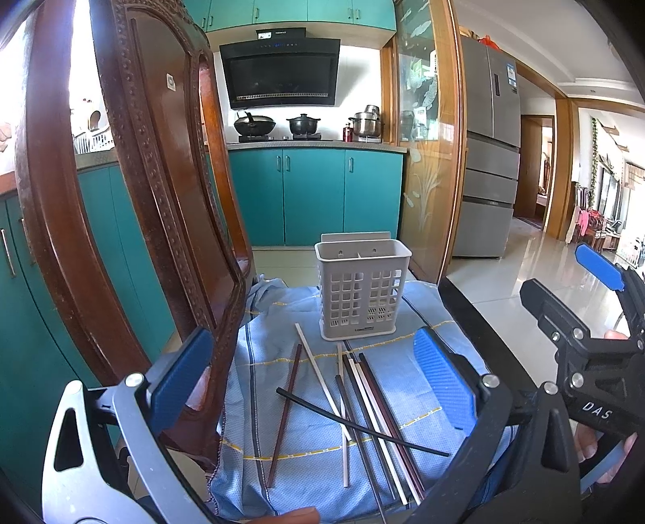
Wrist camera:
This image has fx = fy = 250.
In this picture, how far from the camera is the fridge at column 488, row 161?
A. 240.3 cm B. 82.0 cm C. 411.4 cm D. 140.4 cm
D
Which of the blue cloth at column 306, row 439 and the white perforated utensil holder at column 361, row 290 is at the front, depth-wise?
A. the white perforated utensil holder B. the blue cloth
B
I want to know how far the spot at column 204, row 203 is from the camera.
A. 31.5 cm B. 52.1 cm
A
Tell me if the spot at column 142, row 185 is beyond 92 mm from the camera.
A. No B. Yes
B
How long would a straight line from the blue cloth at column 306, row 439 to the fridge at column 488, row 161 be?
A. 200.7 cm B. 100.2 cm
A
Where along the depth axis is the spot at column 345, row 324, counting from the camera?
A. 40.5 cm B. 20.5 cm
A
